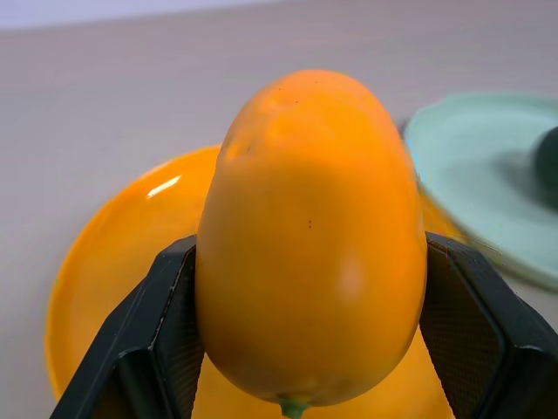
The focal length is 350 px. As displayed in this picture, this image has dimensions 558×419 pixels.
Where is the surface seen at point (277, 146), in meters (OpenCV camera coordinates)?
(0.000, -0.013, 0.069)

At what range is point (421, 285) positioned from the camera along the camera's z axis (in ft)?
0.25

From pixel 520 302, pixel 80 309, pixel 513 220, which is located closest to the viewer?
pixel 520 302

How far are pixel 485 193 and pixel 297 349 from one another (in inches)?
8.15

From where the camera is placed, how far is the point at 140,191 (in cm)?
20.6

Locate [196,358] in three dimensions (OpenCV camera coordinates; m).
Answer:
(-0.019, 0.034, 0.078)

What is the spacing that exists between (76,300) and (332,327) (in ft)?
0.47

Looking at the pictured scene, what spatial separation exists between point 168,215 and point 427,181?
0.541ft

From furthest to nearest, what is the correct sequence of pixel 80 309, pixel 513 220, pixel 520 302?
pixel 513 220 > pixel 80 309 > pixel 520 302

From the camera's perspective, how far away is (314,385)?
0.07 m

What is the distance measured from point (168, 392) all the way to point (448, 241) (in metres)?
0.07

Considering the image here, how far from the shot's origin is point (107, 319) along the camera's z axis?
65mm

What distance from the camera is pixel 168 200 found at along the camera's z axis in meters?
0.21

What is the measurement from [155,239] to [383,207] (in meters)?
0.15

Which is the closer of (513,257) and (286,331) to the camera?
(286,331)

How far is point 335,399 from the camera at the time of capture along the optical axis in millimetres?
72

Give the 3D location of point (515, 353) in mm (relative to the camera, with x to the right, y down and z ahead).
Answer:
(40, 25, 58)

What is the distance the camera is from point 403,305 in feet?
0.23

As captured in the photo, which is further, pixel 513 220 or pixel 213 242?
pixel 513 220

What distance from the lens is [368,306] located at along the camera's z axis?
0.07 metres

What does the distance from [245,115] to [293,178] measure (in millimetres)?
27

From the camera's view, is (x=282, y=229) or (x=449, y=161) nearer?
(x=282, y=229)

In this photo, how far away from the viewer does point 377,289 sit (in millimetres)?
66
